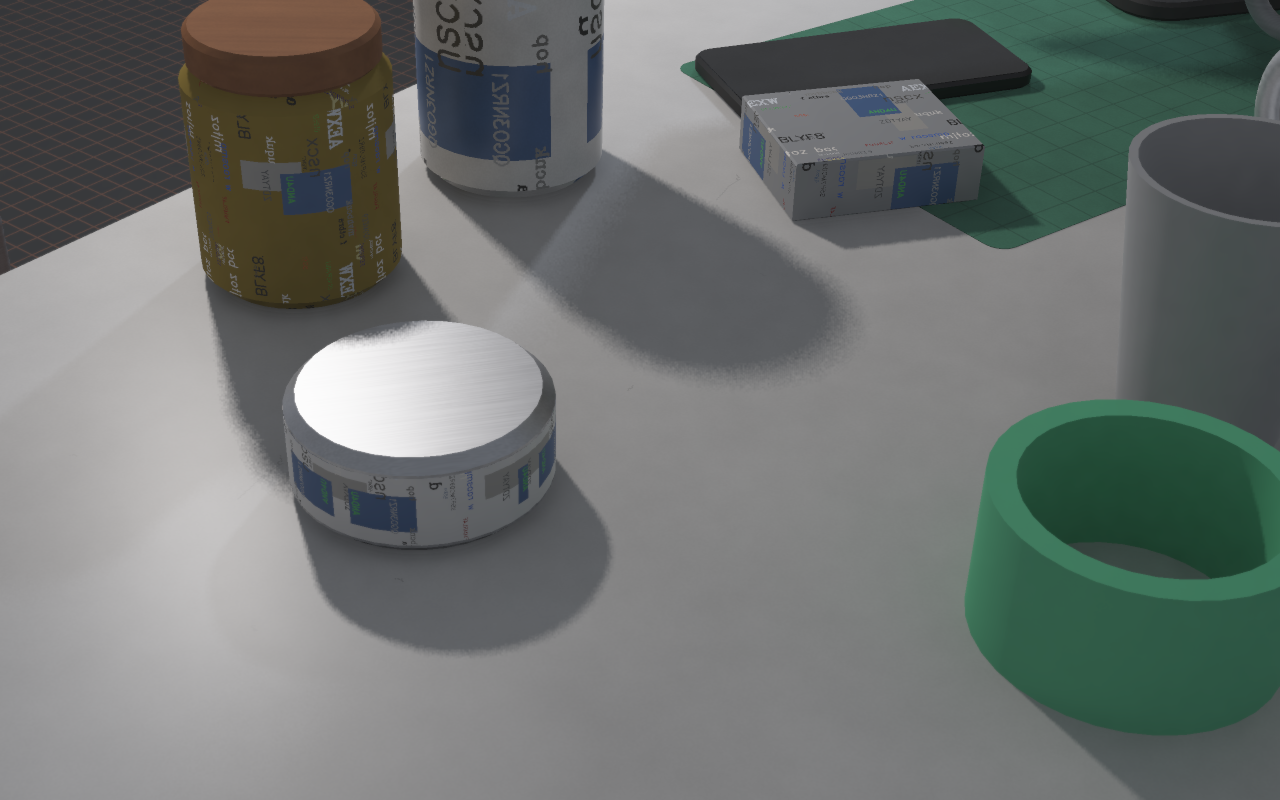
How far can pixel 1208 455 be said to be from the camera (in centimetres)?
52.9

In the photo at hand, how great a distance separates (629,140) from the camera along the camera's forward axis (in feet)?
2.58

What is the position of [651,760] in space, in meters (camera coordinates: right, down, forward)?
(0.003, 0.096, 0.476)

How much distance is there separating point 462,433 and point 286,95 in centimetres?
15.2

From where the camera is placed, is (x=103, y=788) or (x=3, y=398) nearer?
(x=103, y=788)

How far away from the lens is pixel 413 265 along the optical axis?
2.266 ft

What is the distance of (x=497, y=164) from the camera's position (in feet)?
2.38

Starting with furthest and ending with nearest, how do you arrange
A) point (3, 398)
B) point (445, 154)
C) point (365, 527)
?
point (445, 154)
point (3, 398)
point (365, 527)

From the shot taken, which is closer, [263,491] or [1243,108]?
[263,491]

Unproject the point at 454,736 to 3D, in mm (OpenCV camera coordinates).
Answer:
(-50, 90, 481)

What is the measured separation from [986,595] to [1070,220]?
0.898 ft

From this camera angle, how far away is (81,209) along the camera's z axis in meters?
2.44

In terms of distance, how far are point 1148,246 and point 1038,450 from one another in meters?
0.09

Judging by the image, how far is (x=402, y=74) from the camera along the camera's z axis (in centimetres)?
283.3

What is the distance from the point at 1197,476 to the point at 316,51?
0.32 m

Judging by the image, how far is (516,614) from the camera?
0.52 meters

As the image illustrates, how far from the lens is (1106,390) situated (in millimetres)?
630
